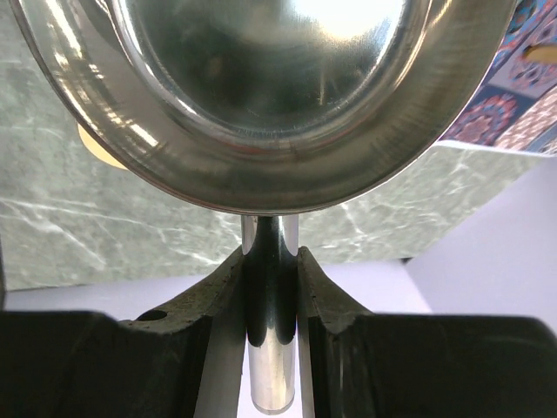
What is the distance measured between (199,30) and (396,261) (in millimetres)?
749

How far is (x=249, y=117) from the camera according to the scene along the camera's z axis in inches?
4.25

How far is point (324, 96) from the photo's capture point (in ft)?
0.353

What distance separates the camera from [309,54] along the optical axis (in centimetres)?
10.2

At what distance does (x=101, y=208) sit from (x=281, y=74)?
0.262 meters

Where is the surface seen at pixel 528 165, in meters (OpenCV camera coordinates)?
(0.404, -0.069, 0.562)

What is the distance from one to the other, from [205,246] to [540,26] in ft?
1.332

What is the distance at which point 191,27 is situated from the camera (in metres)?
0.096

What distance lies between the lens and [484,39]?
94mm

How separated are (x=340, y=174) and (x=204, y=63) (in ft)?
0.175

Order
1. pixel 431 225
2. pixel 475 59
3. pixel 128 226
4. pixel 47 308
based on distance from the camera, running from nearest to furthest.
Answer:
pixel 475 59
pixel 128 226
pixel 47 308
pixel 431 225

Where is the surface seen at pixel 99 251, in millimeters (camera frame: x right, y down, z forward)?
(-192, 45, 352)

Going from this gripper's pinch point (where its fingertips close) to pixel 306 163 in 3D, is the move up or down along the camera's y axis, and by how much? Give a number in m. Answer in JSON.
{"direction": "up", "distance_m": 0.032}

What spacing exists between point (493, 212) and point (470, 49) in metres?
0.641

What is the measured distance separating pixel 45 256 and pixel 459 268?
68.2cm

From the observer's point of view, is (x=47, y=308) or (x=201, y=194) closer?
(x=201, y=194)

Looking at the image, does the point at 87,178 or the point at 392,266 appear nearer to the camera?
the point at 87,178

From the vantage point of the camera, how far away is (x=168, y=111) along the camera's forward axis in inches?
4.07

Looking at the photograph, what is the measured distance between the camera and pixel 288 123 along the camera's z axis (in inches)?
4.31

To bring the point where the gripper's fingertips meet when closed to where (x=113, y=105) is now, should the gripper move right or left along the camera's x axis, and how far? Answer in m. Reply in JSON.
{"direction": "left", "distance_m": 0.042}

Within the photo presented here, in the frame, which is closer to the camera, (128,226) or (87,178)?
(87,178)

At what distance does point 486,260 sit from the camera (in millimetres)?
641

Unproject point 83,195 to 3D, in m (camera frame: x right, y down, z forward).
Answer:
(-0.170, -0.010, 0.286)

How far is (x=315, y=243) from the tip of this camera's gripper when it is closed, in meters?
0.370

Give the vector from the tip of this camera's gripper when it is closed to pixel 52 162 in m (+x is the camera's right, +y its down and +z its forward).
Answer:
(-0.166, -0.052, 0.100)

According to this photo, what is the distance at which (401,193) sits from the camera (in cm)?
48.4

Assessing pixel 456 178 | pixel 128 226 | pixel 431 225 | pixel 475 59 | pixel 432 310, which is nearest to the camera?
pixel 475 59
